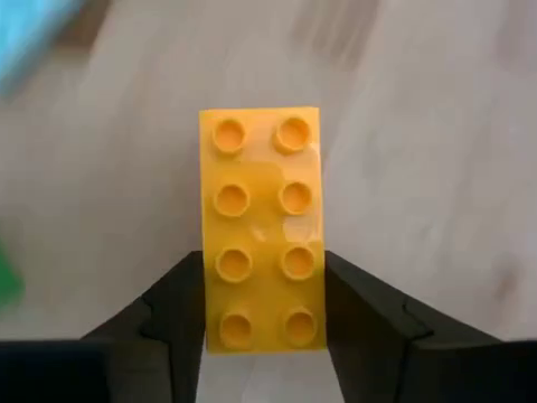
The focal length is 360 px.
The physical width of the small yellow plastic building brick comes out to 3.0 centimetres.
Lengthwise, the small yellow plastic building brick comes in at around 6.2 centimetres.
